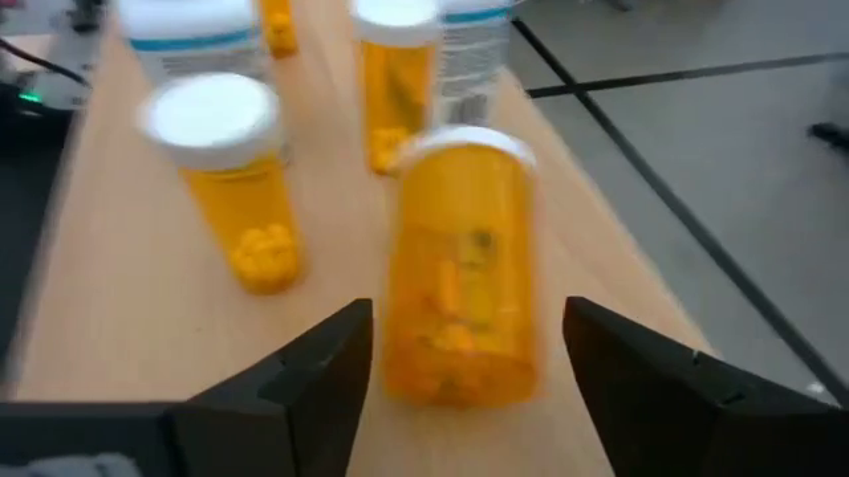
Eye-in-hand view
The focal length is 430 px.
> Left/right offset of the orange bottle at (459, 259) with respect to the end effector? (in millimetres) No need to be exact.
left: 3
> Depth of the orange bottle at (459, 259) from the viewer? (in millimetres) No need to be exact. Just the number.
103
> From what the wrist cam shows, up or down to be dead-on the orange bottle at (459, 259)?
up
